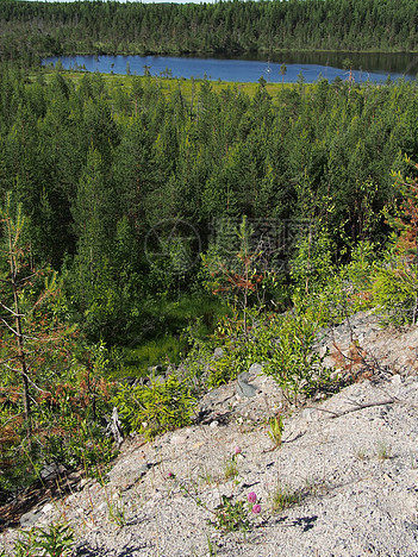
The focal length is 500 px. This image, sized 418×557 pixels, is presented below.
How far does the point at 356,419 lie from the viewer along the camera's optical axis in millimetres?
7292

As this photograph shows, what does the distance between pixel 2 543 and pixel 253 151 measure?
1238 inches

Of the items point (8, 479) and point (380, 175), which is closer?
point (8, 479)

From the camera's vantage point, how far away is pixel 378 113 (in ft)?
181

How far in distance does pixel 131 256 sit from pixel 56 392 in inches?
729

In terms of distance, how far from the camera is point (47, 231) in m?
33.4

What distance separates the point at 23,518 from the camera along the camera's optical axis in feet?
27.3

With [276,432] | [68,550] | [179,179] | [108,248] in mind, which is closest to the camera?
[68,550]

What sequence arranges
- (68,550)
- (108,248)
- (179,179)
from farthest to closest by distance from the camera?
(179,179) > (108,248) > (68,550)

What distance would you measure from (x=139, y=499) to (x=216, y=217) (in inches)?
1065

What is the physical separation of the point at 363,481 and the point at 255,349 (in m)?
5.27

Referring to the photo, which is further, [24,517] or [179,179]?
[179,179]

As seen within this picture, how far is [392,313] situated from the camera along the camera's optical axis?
10.2 metres

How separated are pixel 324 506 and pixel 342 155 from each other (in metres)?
36.8

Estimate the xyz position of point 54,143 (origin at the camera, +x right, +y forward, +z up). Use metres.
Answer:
(-14.45, 46.94, 12.66)

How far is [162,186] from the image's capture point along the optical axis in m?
34.5

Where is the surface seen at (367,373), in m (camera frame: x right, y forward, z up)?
(2.68, 8.51, -1.59)

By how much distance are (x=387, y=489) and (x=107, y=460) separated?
497 cm

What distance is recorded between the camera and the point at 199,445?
8338 mm

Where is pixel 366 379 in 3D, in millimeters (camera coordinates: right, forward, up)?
(2639, 8458, -1681)

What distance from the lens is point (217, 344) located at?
15248mm

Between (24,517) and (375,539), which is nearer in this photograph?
(375,539)

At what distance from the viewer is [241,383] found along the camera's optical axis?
1027 centimetres
